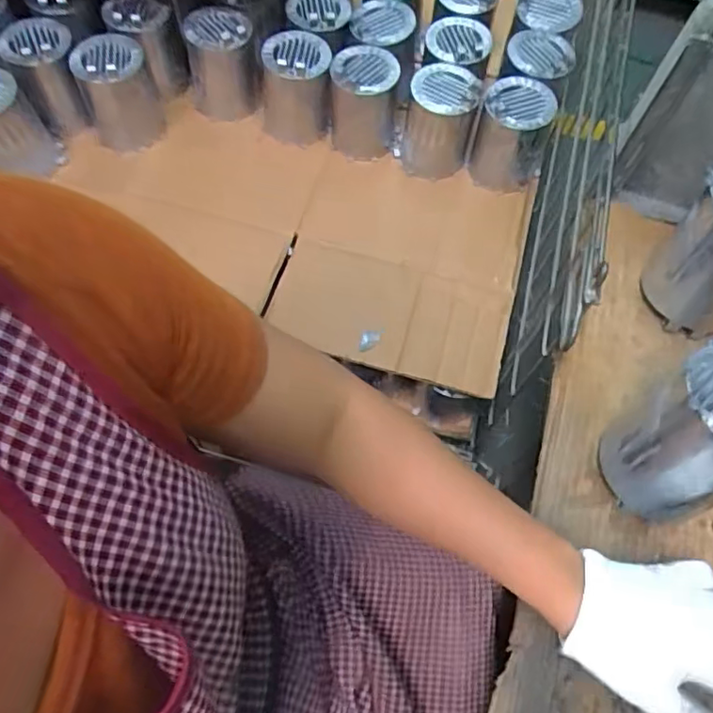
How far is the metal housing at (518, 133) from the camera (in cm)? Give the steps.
Endpoints: (527, 77), (499, 190)
True span ≈ 15.1 cm
Apparent span = sqrt((527 - 499)^2 + (190 - 77)^2) = 116 px
Focal length ≈ 590 px
Depth = focal length * true span / apparent span = 590 * 15.1 / 116 = 76.8 cm
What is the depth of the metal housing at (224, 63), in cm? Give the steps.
Endpoints: (214, 5), (227, 121)
True span ≈ 15.7 cm
Apparent span = sqrt((227 - 214)^2 + (121 - 5)^2) = 117 px
Depth = focal length * true span / apparent span = 590 * 15.7 / 117 = 79.2 cm
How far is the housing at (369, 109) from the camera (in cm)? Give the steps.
Endpoints: (364, 45), (364, 160)
True span ≈ 15.5 cm
Apparent span = 160 - 45 = 115 px
Depth = focal length * true span / apparent span = 590 * 15.5 / 115 = 79.5 cm
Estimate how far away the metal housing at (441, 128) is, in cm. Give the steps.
Endpoints: (450, 64), (422, 178)
True span ≈ 15.5 cm
Apparent span = sqrt((450 - 422)^2 + (178 - 64)^2) = 117 px
Depth = focal length * true span / apparent span = 590 * 15.5 / 117 = 78.2 cm
